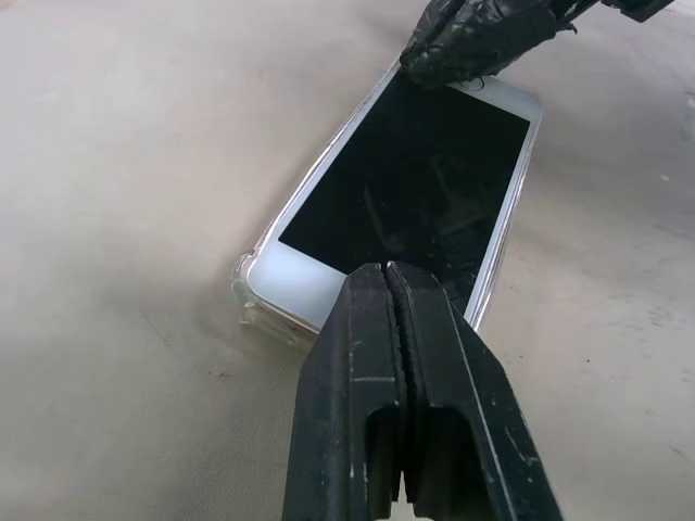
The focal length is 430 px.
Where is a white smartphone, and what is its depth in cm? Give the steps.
Position in the image: (392, 211)
Edges: (303, 180), (504, 237)
Apparent size = √((504 − 303)² + (237 − 180)²) = 209 px
Real size ≈ 6.2 cm
Distance = focal length × real size / apparent size = 430 × 6.2 / 209 = 12.8 cm
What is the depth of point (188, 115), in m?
0.134
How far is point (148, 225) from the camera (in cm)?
11.0
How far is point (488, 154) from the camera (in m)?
0.142
